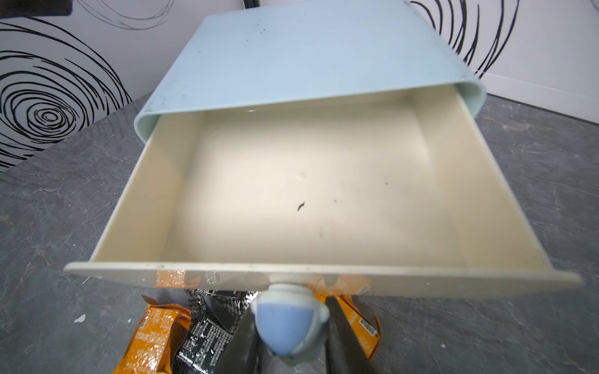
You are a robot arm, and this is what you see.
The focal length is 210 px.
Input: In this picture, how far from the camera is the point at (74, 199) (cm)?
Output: 31.3 centimeters
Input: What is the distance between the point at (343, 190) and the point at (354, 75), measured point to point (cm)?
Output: 5.8 centimeters
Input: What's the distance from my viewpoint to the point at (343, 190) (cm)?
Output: 12.5 centimeters
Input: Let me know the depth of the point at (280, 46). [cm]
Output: 13.0 centimeters
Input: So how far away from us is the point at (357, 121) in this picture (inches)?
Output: 5.7 inches
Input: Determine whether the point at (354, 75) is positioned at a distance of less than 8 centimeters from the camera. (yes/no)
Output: no
